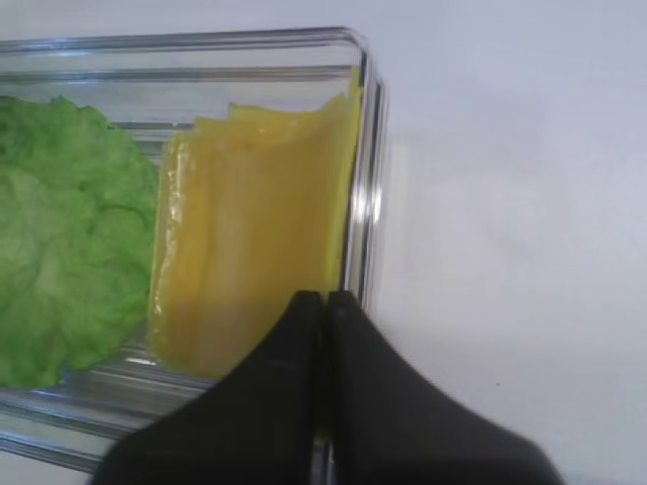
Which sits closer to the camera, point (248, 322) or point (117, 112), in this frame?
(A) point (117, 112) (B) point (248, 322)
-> (B) point (248, 322)
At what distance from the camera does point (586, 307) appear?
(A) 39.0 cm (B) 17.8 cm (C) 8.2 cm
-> (B) 17.8 cm
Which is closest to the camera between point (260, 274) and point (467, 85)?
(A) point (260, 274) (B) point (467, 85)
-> (A) point (260, 274)
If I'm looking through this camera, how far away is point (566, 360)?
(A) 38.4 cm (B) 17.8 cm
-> (B) 17.8 cm
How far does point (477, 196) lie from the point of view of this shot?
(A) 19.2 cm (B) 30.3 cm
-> (A) 19.2 cm
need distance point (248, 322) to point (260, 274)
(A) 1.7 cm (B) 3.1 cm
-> (A) 1.7 cm
